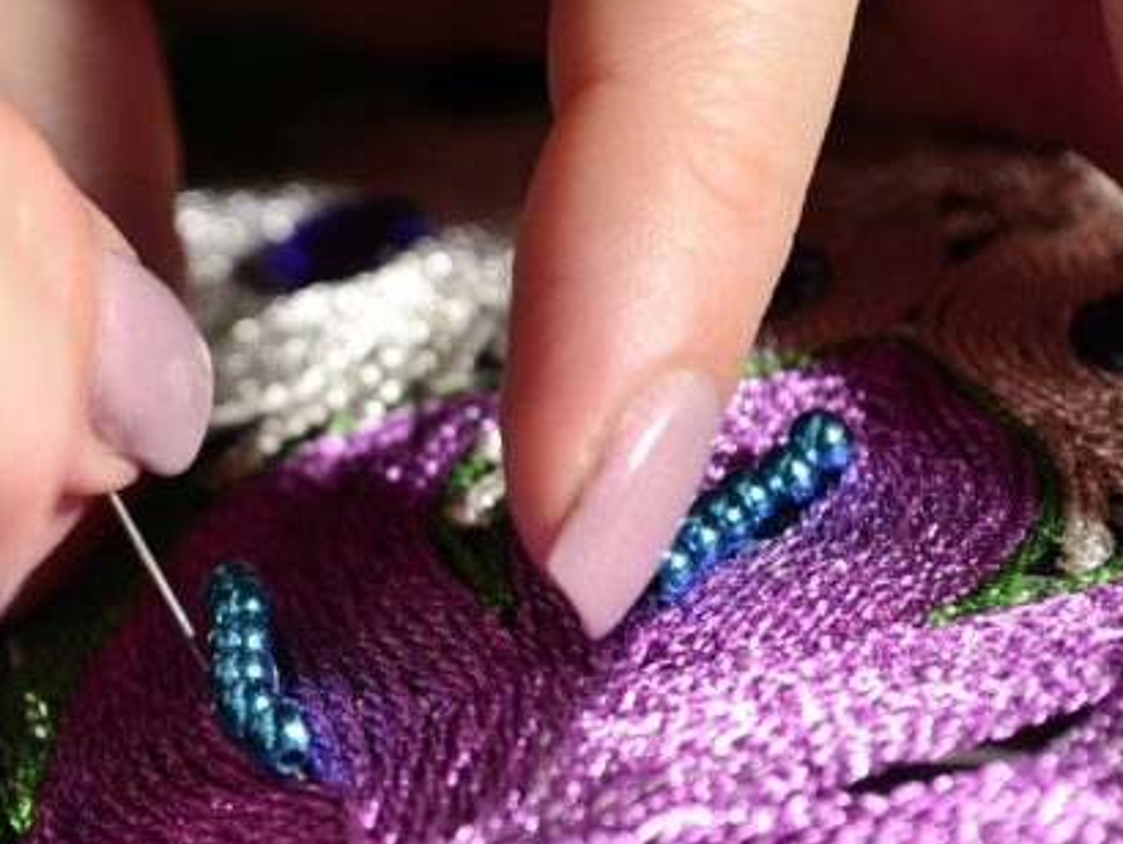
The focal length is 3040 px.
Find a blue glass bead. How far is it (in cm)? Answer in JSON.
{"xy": [338, 245], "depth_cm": 16.9}
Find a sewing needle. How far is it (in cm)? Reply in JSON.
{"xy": [157, 574], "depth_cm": 12.9}
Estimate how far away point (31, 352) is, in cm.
10.7
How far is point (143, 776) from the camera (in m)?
0.13
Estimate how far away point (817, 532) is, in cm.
13.0
